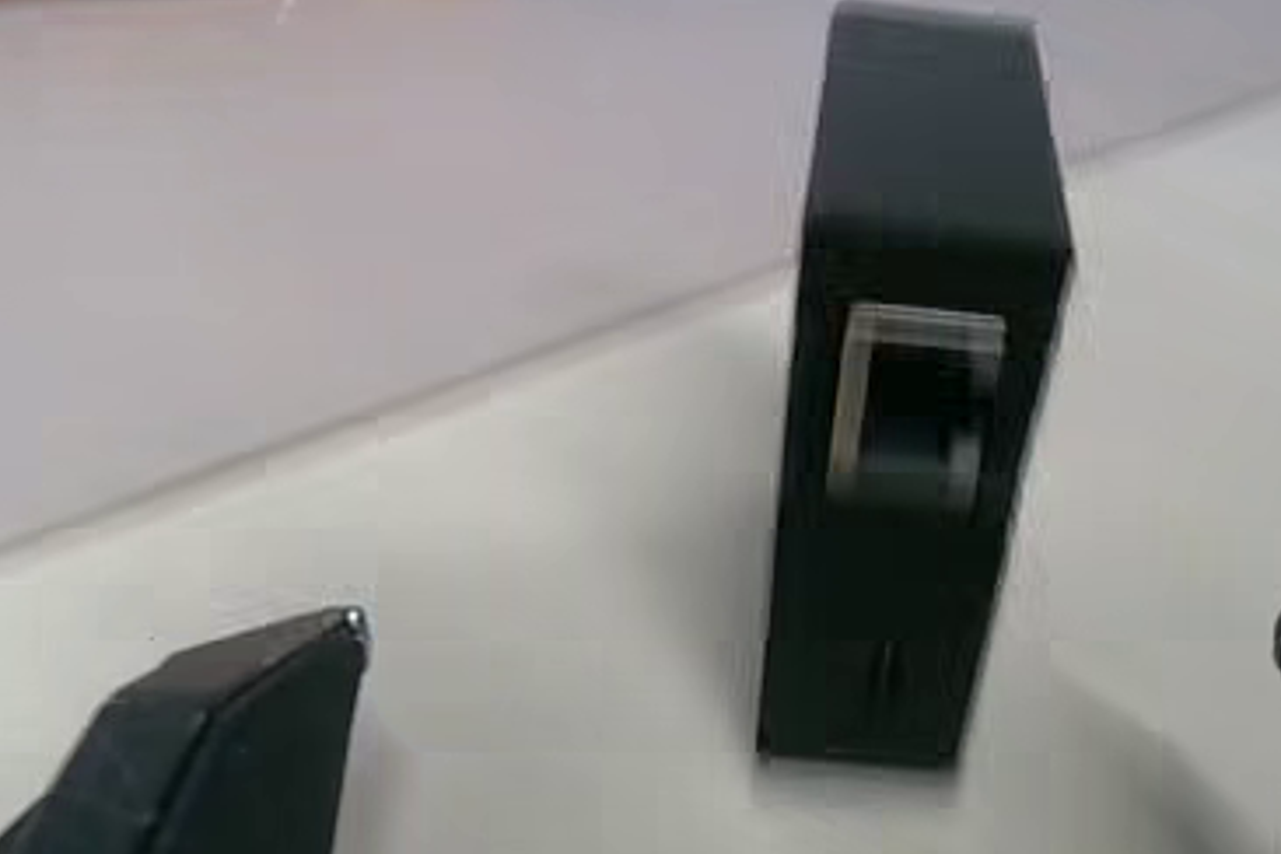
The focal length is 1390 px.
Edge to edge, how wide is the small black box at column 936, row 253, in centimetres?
1.8 centimetres

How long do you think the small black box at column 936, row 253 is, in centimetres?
6.6 centimetres

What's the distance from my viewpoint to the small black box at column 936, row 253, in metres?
0.096 metres

